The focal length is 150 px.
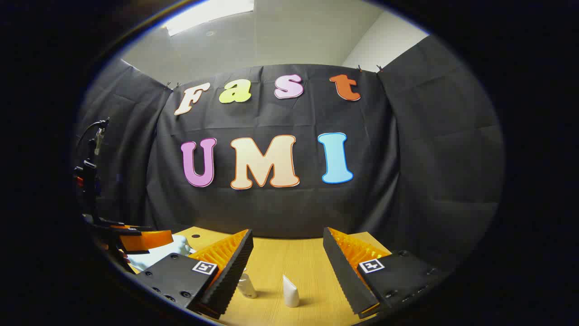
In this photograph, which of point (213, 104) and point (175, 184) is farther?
point (213, 104)

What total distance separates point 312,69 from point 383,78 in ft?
2.314

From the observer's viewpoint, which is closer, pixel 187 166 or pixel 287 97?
pixel 187 166

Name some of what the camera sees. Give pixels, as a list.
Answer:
- white tube (291,292)
- small bottle (247,286)

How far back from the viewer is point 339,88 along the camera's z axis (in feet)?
3.100

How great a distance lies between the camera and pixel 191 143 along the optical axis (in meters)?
0.838

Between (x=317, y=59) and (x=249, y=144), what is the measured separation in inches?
88.01

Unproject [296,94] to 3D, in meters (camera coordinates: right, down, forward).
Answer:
(0.051, -0.603, 0.946)

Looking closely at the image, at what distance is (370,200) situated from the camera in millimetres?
755

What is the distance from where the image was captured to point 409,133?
74.3 cm

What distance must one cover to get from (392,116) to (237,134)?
1.151m

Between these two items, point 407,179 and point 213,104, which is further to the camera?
point 213,104

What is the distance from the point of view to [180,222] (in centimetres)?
77.5

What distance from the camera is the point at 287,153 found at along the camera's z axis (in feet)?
2.641

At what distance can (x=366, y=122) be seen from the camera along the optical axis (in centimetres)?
84.5

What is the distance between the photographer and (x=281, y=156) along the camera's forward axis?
0.800 meters

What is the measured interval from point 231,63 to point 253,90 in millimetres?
1476

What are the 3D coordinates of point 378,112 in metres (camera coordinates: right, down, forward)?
(0.653, -0.455, 0.862)
